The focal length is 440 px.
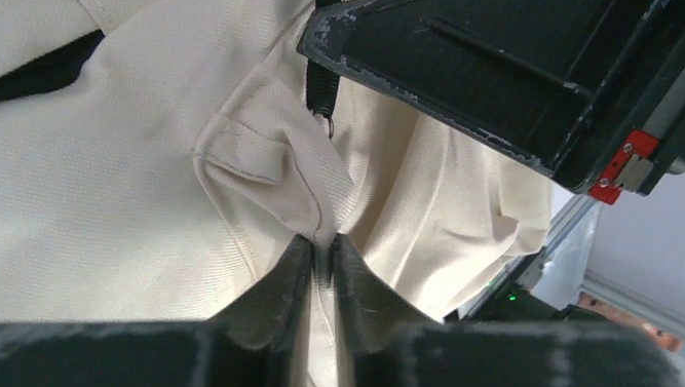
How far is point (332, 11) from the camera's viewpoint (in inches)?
4.94

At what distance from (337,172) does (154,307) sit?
0.274ft

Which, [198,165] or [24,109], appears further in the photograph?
[198,165]

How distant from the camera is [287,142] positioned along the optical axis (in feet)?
0.474

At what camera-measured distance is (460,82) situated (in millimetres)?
128

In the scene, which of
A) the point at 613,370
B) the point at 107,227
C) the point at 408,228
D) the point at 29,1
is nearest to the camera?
the point at 613,370

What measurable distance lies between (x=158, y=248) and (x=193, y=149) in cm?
3.6

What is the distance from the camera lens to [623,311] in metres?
0.824

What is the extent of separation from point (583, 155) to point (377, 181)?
101 millimetres

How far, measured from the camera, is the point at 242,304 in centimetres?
8.5

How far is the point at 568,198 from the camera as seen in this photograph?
0.638 metres

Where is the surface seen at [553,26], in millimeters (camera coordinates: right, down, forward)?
(58, -46, 123)

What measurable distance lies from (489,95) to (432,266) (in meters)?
0.135

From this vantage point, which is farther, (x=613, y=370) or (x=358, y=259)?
(x=358, y=259)

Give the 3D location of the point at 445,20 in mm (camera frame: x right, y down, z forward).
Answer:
(29, -49, 124)

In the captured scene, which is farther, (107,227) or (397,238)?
(397,238)

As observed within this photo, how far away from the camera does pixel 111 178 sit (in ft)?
0.427

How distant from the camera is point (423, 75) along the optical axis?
0.128 meters

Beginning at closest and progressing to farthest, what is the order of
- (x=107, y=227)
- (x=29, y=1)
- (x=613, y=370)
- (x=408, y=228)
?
(x=613, y=370), (x=29, y=1), (x=107, y=227), (x=408, y=228)

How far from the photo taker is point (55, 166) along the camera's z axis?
0.388ft

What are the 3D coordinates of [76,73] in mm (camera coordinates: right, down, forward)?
(-74, -33, 119)

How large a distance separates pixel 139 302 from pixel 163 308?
10 mm

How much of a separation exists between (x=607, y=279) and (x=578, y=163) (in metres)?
0.893
